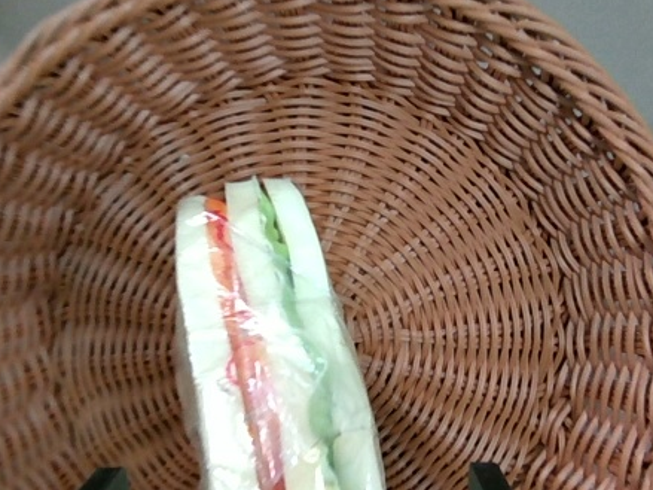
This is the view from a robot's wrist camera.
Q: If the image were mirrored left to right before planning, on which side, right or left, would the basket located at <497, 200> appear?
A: left
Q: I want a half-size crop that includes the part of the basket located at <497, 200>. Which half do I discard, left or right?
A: left
